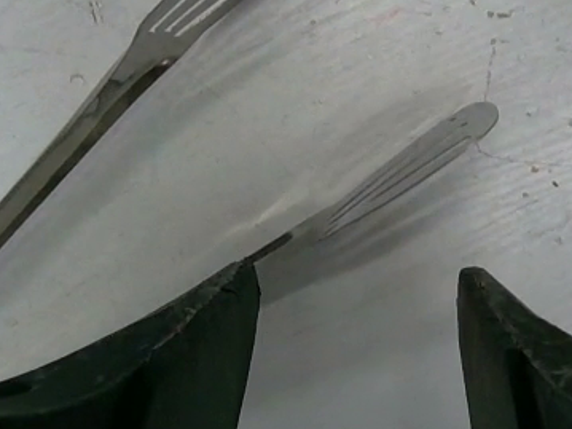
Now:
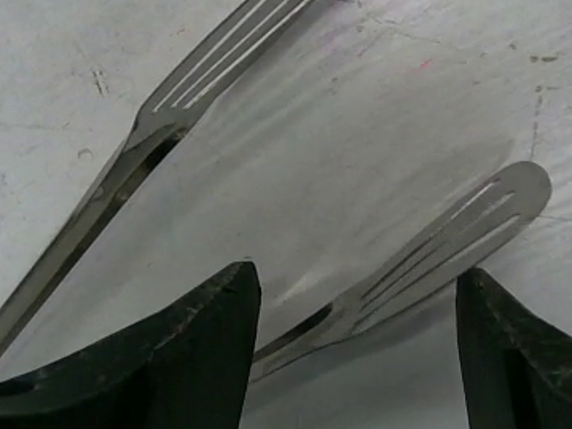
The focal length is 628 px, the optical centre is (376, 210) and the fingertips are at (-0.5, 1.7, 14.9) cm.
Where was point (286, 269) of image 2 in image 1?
[261, 194]
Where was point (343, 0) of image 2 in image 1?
out of view
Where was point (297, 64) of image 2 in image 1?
[279, 7]
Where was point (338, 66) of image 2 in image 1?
[317, 10]
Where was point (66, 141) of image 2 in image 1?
[59, 65]
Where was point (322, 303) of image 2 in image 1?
[292, 226]
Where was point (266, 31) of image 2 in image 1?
out of view
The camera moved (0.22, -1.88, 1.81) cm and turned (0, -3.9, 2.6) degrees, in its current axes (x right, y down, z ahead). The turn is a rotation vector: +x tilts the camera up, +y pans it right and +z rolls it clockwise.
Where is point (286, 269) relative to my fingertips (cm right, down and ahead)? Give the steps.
Match in image 1: (261, 194)
Lens distortion: small
Corrected for the turn = (261, 194) rotated by (0, 3.9, -2.6) degrees = (304, 198)
Shift in y = 198 - 269 = -71 px
Pixels from centre = 198 - 210 = -12 px
Depth = (focal length * move down - pixels from centre * move ahead) / shift = (628 * (-1.88) - (-12) * 1.81) / (-71) = (-1180.64 - (-21.72)) / (-71) = -1158.92 / (-71) = 16.3 cm
Right of the camera = (x - centre x) * depth / focal length = (286 - 376) * 16.3 / 628 = -2.3 cm
Down from the camera = (y - centre y) * depth / focal length = (269 - 210) * 16.3 / 628 = 1.5 cm
From the fingertips = (right, down, depth) - fingertips = (-2.3, 1.5, 16.3) - (-0.5, 1.7, 14.9) = (-1.8, -0.2, 1.4) cm
Between the fingers? maybe
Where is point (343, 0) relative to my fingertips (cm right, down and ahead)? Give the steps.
Match in image 1: out of view, so can't triangulate
Depth by eye: about 15.2 cm
Right of the camera = (x - centre x) * depth / focal length = (343 - 376) * 15.2 / 628 = -0.8 cm
Down from the camera = (y - centre y) * depth / focal length = (0 - 210) * 15.2 / 628 = -5.1 cm
From the fingertips = (right, down, depth) - fingertips = (-0.8, -5.1, 15.2) - (-0.5, 1.7, 14.9) = (-0.3, -6.8, 0.3) cm
Between the fingers? no
